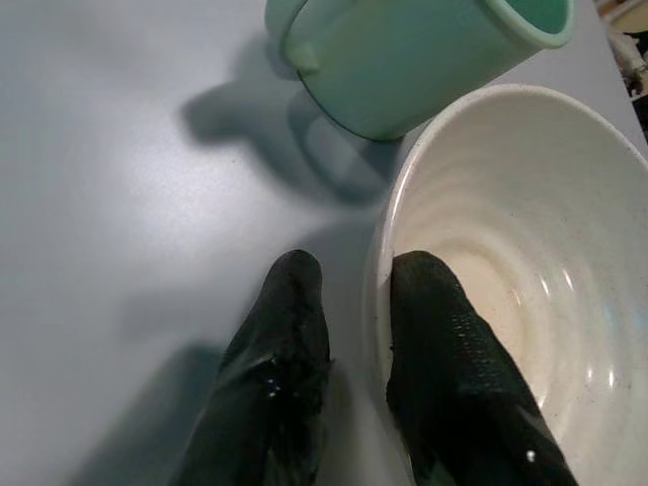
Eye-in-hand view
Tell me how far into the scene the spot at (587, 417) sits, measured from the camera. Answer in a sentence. The spot at (587, 417) sits 16.1 cm from the camera.
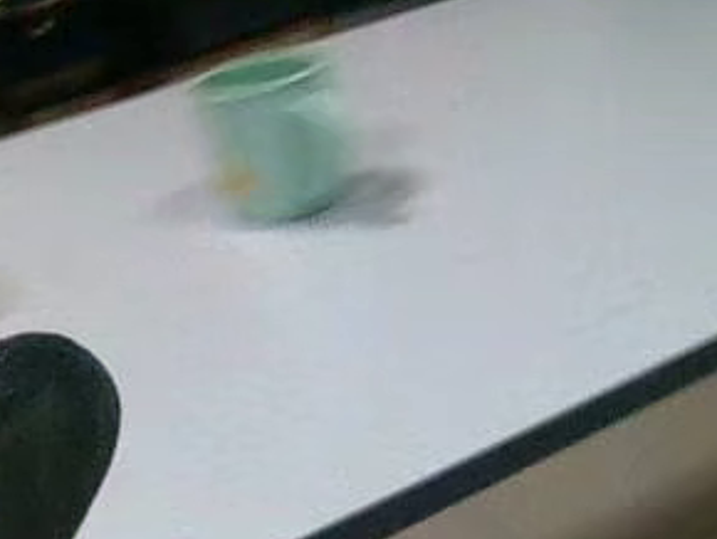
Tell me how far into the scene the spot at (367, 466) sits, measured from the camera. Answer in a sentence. The spot at (367, 466) sits 34.1 cm from the camera.
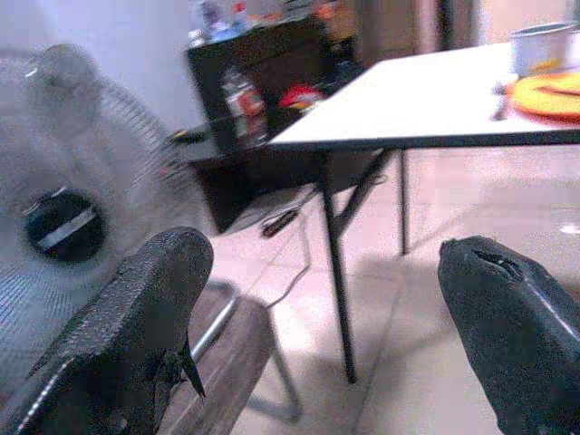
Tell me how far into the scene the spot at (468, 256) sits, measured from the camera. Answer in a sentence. The spot at (468, 256) sits 8.5 cm from the camera.
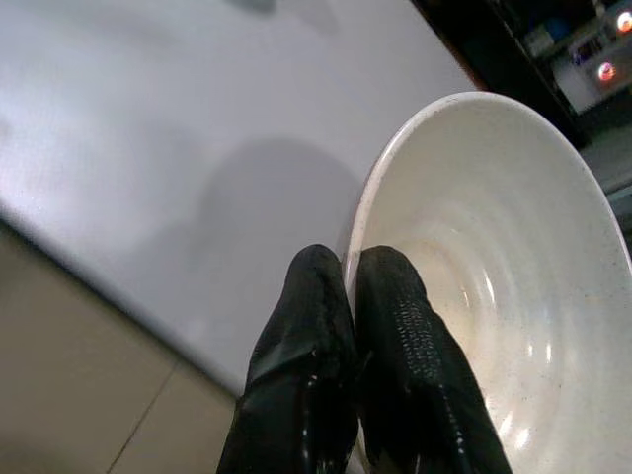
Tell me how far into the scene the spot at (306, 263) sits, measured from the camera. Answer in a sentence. The spot at (306, 263) sits 8.1 cm from the camera.
